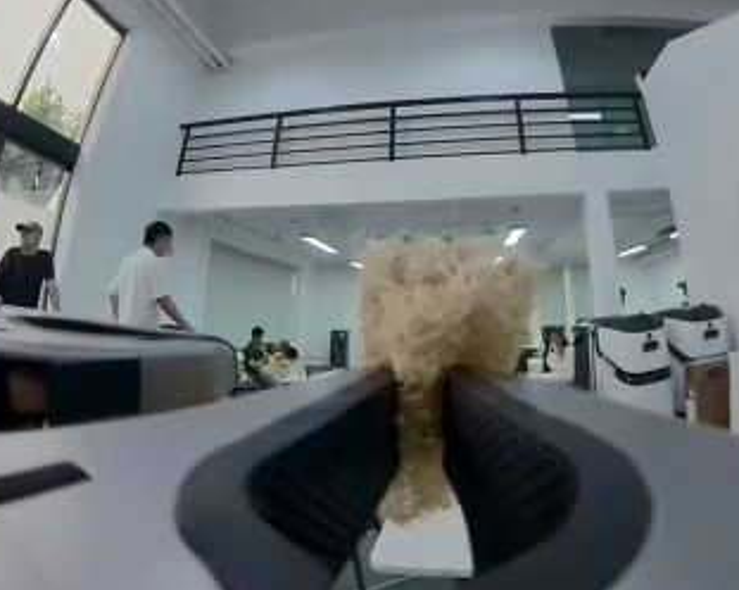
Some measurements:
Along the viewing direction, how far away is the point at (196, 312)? 16.9 ft
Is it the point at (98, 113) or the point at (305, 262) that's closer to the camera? the point at (98, 113)
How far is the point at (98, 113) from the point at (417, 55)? 12.6 ft
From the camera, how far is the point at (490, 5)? 10.7 ft
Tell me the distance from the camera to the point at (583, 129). 10.7 ft
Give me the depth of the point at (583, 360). 8.3 ft
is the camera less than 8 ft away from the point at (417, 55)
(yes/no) no
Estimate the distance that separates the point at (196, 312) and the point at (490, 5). 18.9 ft
